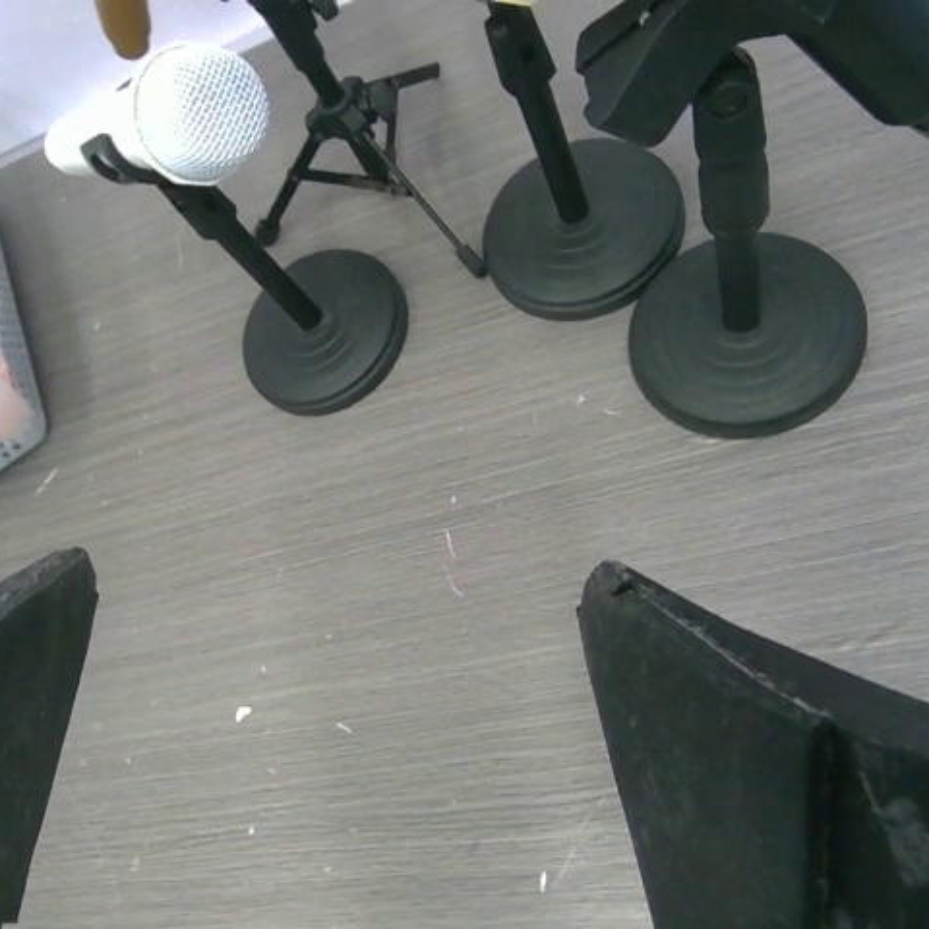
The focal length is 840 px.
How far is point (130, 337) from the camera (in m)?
0.610
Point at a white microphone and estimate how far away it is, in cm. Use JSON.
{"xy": [180, 117], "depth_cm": 29.2}
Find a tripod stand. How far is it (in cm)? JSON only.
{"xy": [357, 105], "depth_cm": 47.3}
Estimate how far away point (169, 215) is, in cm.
63.4
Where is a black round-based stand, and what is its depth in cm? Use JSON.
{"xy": [322, 366], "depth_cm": 50.7}
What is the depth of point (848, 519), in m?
0.376
